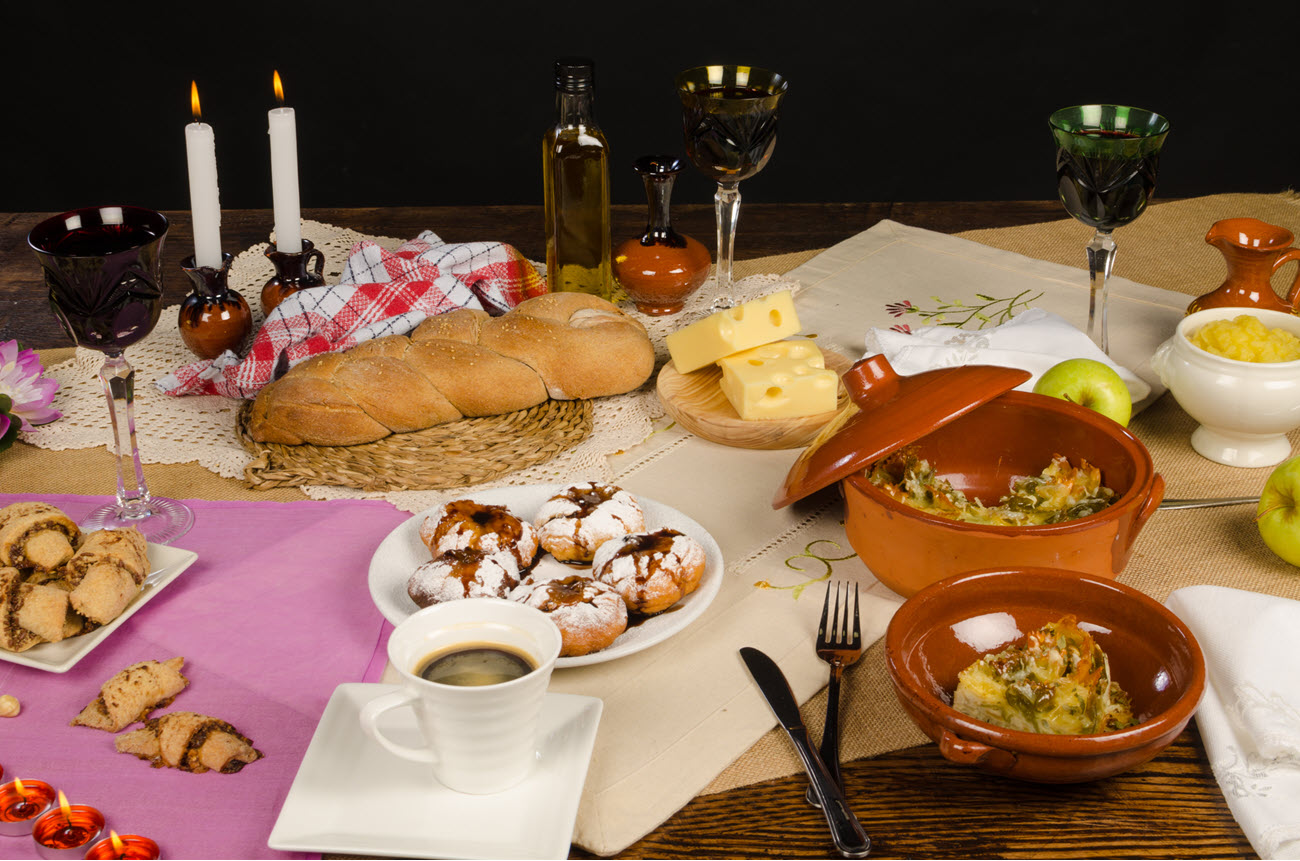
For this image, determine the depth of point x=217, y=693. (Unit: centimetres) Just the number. 96.9
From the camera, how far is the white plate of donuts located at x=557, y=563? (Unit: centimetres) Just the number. 106.1
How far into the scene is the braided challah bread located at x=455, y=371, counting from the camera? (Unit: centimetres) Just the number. 122.5
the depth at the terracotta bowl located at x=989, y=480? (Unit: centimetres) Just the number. 109.9
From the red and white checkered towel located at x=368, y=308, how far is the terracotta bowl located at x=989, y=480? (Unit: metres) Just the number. 0.477
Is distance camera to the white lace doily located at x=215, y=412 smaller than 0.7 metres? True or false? False.
